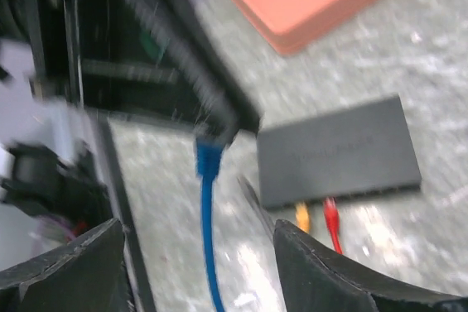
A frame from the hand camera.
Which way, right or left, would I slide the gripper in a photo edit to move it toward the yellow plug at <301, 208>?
right
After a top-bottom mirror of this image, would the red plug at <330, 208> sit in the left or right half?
right
